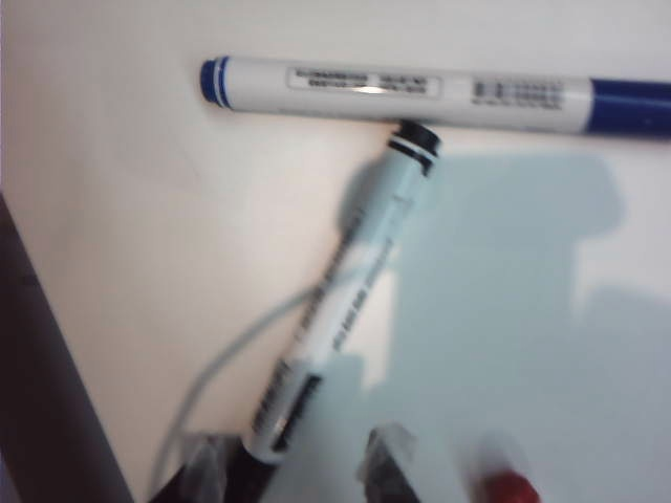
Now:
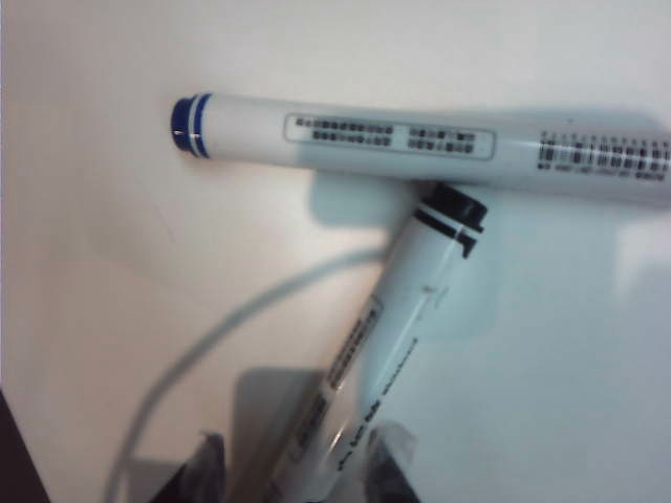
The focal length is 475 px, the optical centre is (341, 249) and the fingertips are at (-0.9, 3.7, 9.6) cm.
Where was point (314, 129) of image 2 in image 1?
[309, 78]
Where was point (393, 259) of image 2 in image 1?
[370, 178]
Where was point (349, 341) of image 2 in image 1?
[339, 245]
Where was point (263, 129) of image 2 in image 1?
[271, 80]
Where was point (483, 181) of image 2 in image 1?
[436, 117]
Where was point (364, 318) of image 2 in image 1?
[350, 224]
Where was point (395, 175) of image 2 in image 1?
[372, 114]
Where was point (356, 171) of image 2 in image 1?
[342, 111]
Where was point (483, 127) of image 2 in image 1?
[432, 74]
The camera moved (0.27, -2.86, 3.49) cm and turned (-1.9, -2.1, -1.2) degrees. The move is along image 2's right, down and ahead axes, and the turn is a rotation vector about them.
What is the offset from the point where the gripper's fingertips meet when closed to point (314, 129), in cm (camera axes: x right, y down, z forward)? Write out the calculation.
Same point in image 1: (309, 78)
Lens distortion: small
With the camera's turn undone = (309, 78) rotated by (1.9, 2.1, 1.2) degrees = (330, 60)
Shift in y = 60 - 129 = -69 px
Pixels from centre = 60 - 249 = -189 px
Depth = (focal length * move down - pixels from centre * move ahead) / shift = (475 * (-2.86) - (-189) * 3.49) / (-69) = (-1358.5 - (-659.61)) / (-69) = -698.89 / (-69) = 10.1 cm
Right of the camera = (x - centre x) * depth / focal length = (314 - 341) * 10.1 / 475 = -0.6 cm
Down from the camera = (y - centre y) * depth / focal length = (129 - 249) * 10.1 / 475 = -2.6 cm
From the fingertips = (right, down, depth) - fingertips = (-0.6, -2.6, 10.1) - (-0.9, 3.7, 9.6) = (0.3, -6.3, 0.5) cm
Between the fingers? no
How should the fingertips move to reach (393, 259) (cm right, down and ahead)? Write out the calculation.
Same point in image 1: (370, 178)
Lens distortion: small
With the camera's turn undone = (370, 178) rotated by (1.9, 2.1, 1.2) degrees = (389, 162)
Shift in y = 162 - 259 = -97 px
Pixels from centre = 162 - 249 = -87 px
Depth = (focal length * move down - pixels from centre * move ahead) / shift = (475 * (-2.86) - (-87) * 3.49) / (-97) = (-1358.5 - (-303.63)) / (-97) = -1054.87 / (-97) = 10.9 cm
Right of the camera = (x - centre x) * depth / focal length = (393 - 341) * 10.9 / 475 = 1.2 cm
Down from the camera = (y - centre y) * depth / focal length = (259 - 249) * 10.9 / 475 = 0.2 cm
From the fingertips = (right, down, depth) - fingertips = (1.2, 0.2, 10.9) - (-0.9, 3.7, 9.6) = (2.1, -3.5, 1.3) cm
Between the fingers? no
